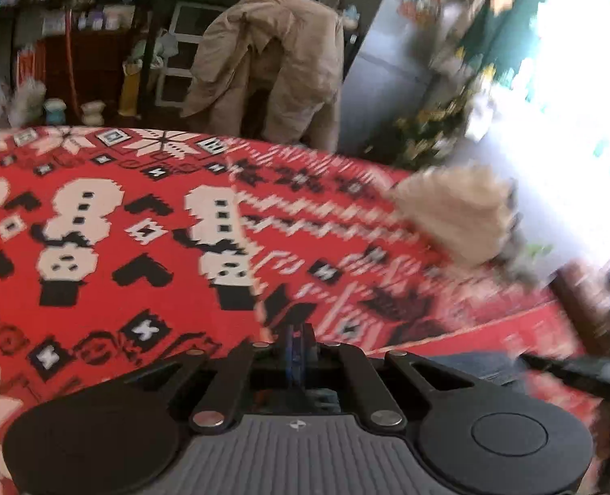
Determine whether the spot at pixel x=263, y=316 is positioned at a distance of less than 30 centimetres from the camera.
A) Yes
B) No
A) Yes

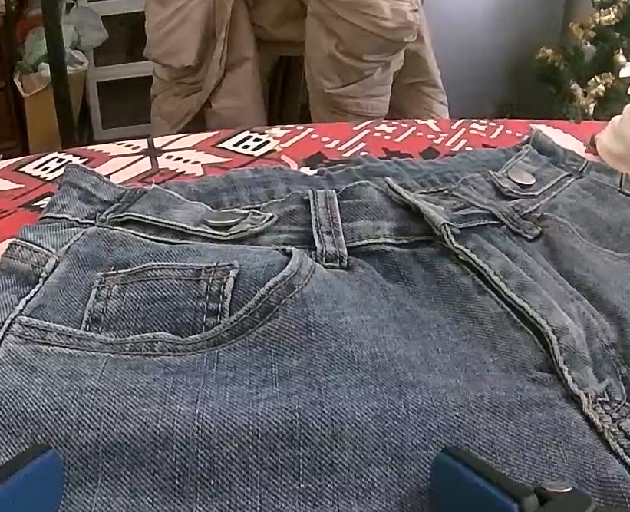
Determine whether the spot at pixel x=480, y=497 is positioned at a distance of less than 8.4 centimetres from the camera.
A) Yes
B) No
B) No

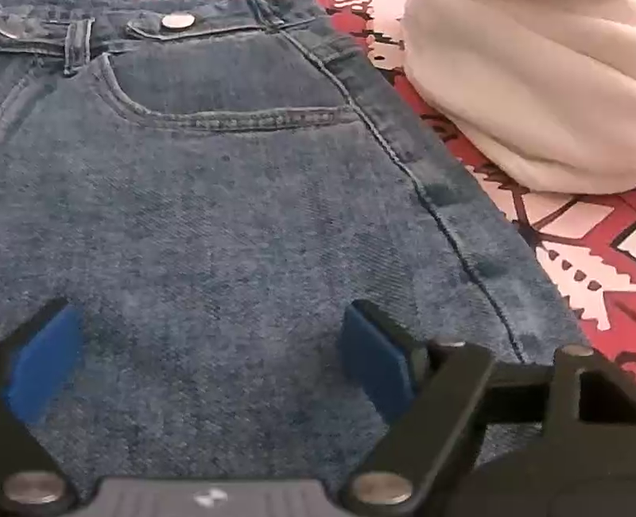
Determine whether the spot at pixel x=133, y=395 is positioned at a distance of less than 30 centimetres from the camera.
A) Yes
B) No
A) Yes

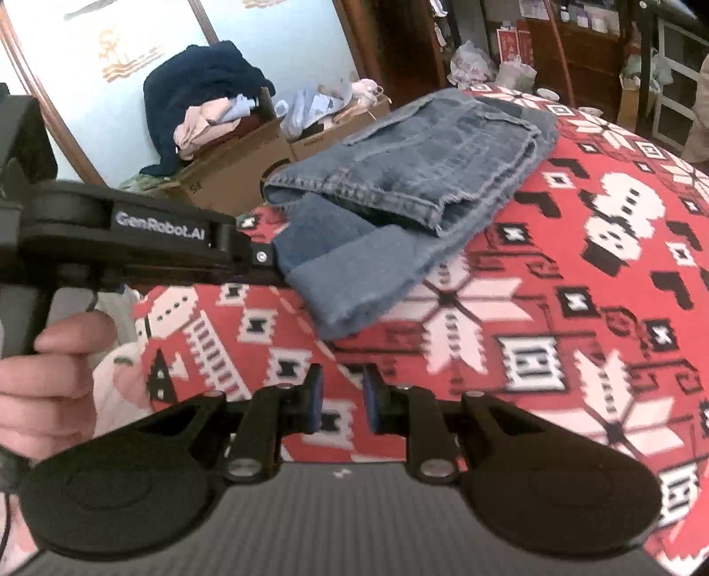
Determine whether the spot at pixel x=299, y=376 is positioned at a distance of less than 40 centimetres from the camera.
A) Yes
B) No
A) Yes

